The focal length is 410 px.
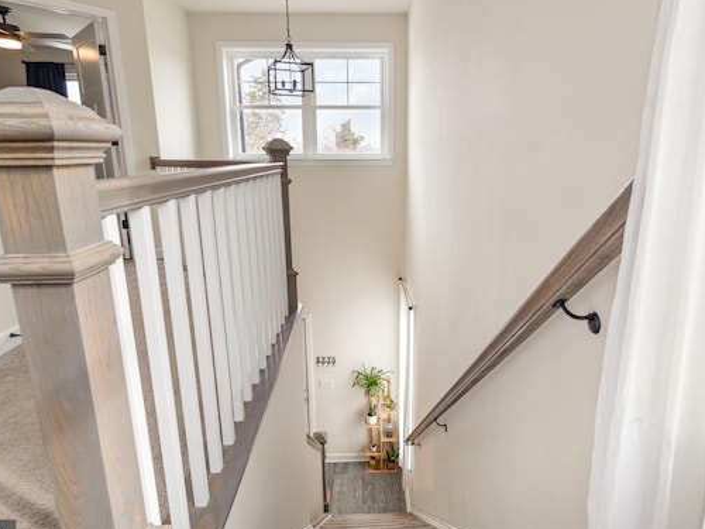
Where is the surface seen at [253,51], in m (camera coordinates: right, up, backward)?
(-1.13, 2.45, -4.68)

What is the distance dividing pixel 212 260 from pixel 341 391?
4.70 m

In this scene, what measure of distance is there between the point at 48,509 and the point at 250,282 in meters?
0.97

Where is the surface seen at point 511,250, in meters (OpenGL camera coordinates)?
(0.57, 0.05, -1.44)

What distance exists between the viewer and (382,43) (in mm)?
4563

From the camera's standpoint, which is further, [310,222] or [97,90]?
[310,222]

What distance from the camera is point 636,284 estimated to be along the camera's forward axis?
63 centimetres

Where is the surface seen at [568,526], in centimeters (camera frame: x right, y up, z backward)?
(57, -69, -108)

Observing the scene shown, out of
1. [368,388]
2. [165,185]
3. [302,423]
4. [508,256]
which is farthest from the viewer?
[368,388]

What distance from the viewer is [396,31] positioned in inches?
178

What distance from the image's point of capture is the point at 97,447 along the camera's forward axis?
68cm

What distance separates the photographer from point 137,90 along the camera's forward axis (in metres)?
3.71

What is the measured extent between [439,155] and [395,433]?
14.3 feet

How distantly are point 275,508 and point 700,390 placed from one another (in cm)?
201

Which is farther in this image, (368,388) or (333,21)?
(368,388)

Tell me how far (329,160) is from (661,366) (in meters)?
4.57

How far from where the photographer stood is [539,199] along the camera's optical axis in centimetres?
121

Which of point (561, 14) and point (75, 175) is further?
point (561, 14)

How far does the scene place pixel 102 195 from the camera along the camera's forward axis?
0.71m

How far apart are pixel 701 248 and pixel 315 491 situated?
14.4 feet

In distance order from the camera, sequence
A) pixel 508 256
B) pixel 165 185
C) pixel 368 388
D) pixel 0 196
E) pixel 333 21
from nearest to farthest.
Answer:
1. pixel 0 196
2. pixel 165 185
3. pixel 508 256
4. pixel 333 21
5. pixel 368 388

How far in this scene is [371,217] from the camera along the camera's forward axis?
507 cm

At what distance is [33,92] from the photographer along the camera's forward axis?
57 cm
